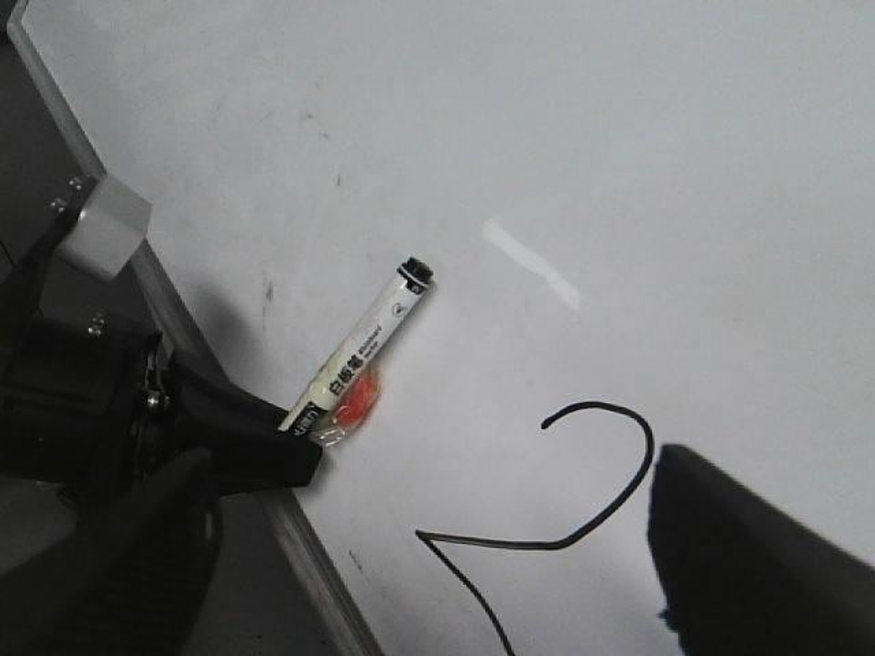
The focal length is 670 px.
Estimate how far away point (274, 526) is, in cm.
33.1
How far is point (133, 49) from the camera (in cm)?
51.9
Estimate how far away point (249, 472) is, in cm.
28.7
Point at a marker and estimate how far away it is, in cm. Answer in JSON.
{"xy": [412, 280], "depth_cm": 30.0}
